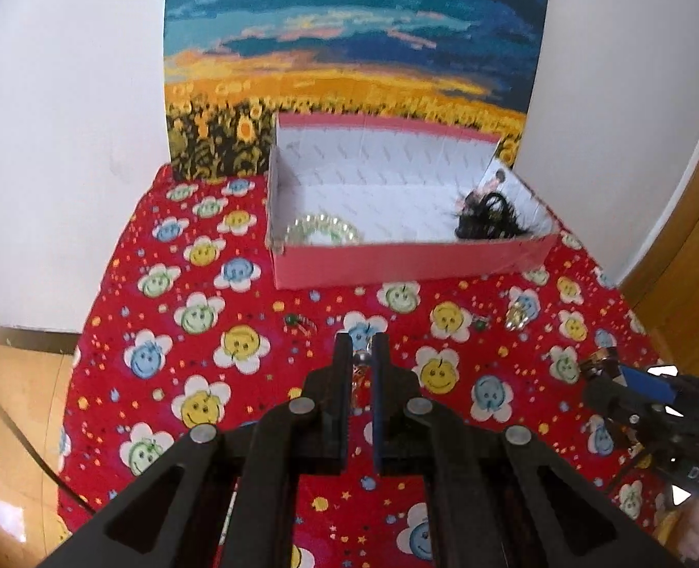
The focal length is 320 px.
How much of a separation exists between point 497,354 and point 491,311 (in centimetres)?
4.5

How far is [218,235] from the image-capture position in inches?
11.20

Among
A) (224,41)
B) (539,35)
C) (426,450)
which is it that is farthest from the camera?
(539,35)

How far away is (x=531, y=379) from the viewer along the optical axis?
209 mm

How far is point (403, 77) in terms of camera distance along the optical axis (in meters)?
0.316

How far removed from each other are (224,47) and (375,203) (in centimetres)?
25.4

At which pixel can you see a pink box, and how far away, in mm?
[407, 259], 241 mm

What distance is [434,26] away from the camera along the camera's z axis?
0.892 ft

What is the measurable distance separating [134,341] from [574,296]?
410 mm

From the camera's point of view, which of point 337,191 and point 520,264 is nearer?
point 520,264

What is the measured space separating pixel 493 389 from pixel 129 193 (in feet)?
1.762

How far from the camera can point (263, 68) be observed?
0.284 meters

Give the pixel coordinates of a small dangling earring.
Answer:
(359, 376)

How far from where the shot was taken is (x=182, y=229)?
0.285 m

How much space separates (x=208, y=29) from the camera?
0.236 meters

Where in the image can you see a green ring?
(298, 322)

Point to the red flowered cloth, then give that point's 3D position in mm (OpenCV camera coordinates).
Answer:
[169, 258], at (-166, -22, 258)

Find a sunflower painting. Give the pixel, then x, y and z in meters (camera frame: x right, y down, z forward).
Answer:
(355, 41), at (0.004, -0.271, 0.279)

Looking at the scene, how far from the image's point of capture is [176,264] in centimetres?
25.3

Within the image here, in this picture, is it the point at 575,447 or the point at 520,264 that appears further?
the point at 520,264

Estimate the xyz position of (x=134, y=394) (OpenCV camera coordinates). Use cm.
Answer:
(-14.8, 7.8, 17.1)

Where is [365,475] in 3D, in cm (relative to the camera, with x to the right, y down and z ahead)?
(0.9, 11.2, 16.0)

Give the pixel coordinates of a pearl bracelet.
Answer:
(322, 228)
